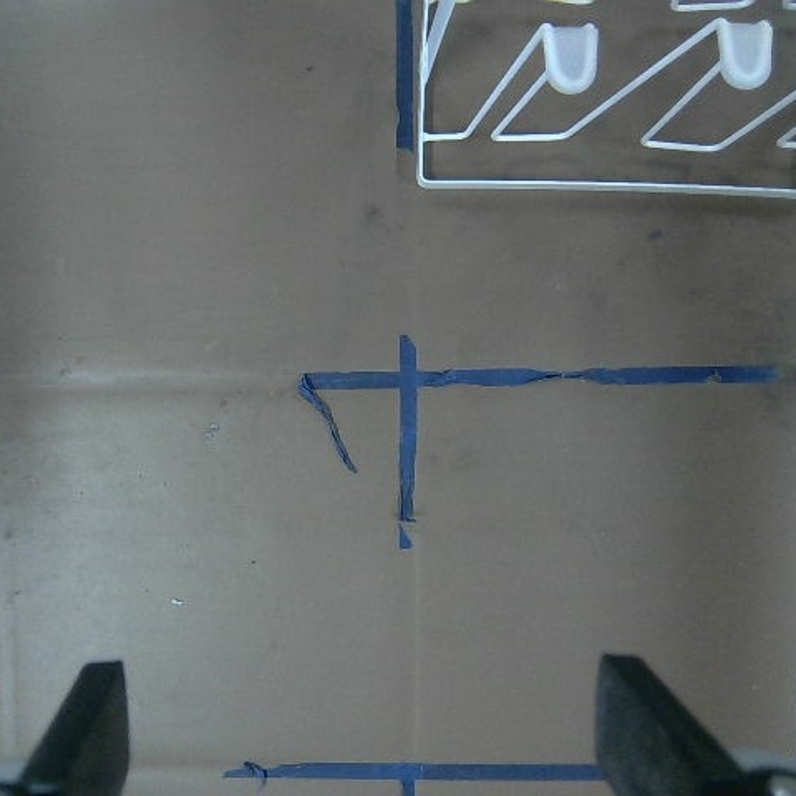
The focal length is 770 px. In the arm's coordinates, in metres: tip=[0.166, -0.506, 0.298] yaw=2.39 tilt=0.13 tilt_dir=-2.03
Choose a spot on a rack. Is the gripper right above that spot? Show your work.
Rack: at (622, 100)
Where the gripper would land: (342, 501)
Offset right in the image ≈ 0.164 m
Offset up in the image ≈ 0.230 m
Image right, in the arm's axes = (cos(yaw), sin(yaw)) = (cos(2.39), sin(2.39)) = (-0.731, 0.683)
Image up, in the arm's axes = (-sin(yaw), cos(yaw)) = (-0.683, -0.731)
Move = offset right * image right + offset up * image up = 0.164 * (-0.731, 0.683) + 0.230 * (-0.683, -0.731) = (-0.277, -0.056) m
Goal = tip + move = (0.166, -0.506) + (-0.277, -0.056) = (-0.111, -0.562) m
Length of the move = sqrt((-0.277)^2 + (-0.056)^2) = 0.283 m
Lined up (within 0.02 m)? 0.283 >= 0.02, so no
